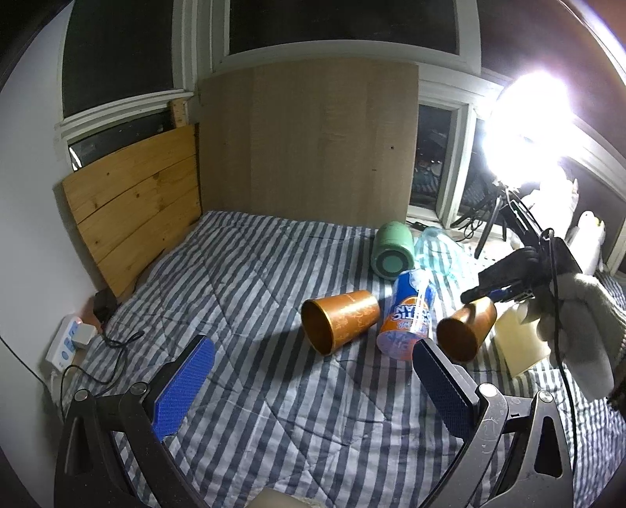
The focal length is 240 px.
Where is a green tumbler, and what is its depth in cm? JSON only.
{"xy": [393, 254], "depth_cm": 39.7}
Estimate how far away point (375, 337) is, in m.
0.33
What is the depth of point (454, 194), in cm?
54.8
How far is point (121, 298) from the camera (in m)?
0.40
